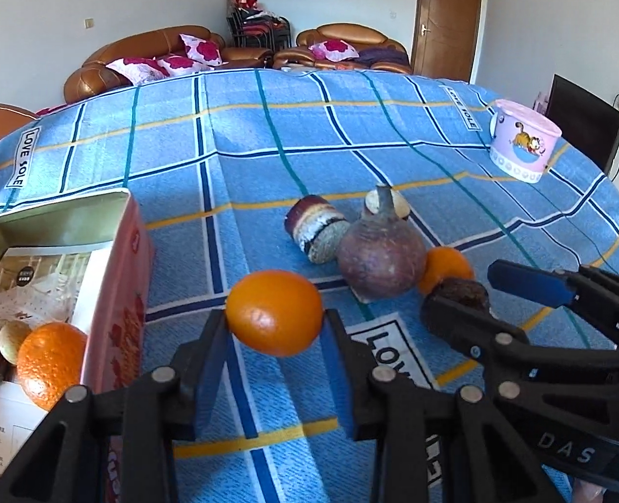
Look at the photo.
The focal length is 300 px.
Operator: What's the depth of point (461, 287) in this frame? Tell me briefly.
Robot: Along the camera's viewing axis, point (461, 287) is 5.4 in out.
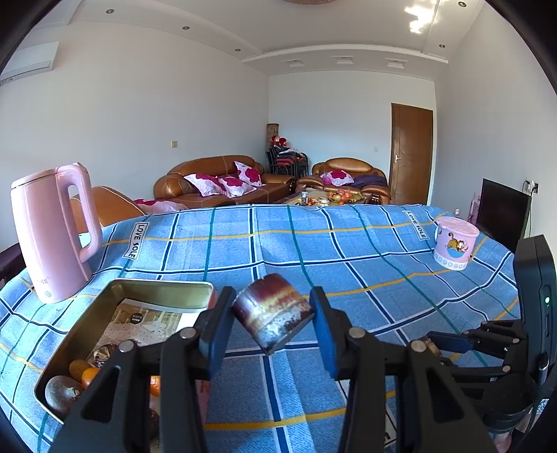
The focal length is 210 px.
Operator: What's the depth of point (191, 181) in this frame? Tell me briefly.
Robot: Along the camera's viewing axis, point (191, 181) is 87.2 in out.
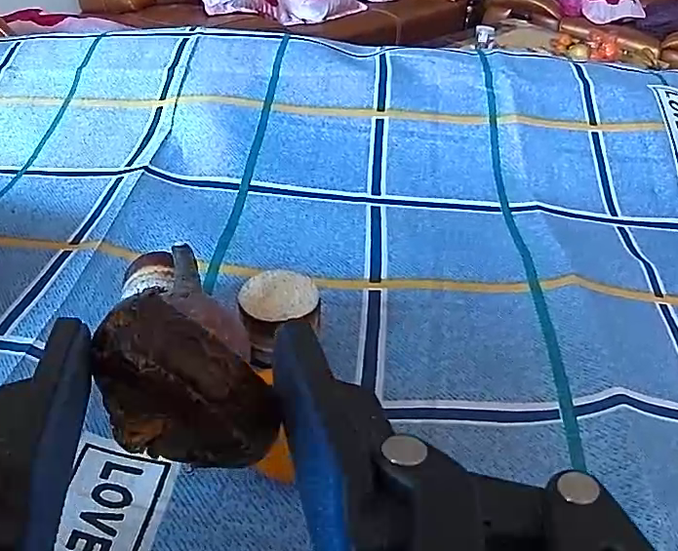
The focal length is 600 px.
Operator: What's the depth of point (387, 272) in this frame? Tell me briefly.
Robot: Along the camera's viewing axis, point (387, 272) is 11.4 in out.
